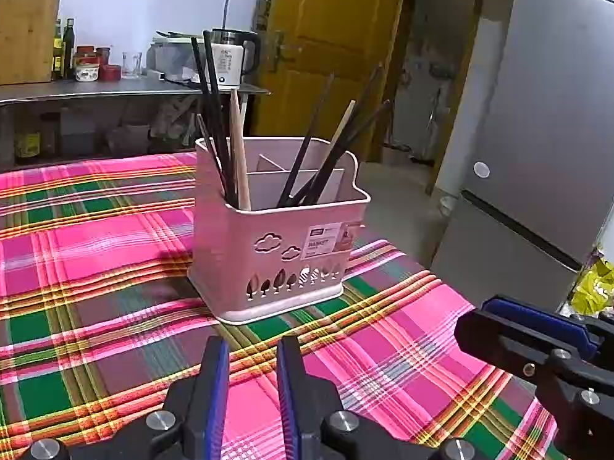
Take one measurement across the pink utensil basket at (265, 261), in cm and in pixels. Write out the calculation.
Physical size ≈ 17.8 cm
Opposite edges: (274, 315), (285, 137)
Size in pixels = sqrt((285 - 274)^2 + (315 - 137)^2) = 178 px
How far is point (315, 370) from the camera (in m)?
0.30
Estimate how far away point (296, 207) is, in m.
0.33
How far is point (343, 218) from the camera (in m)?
0.34
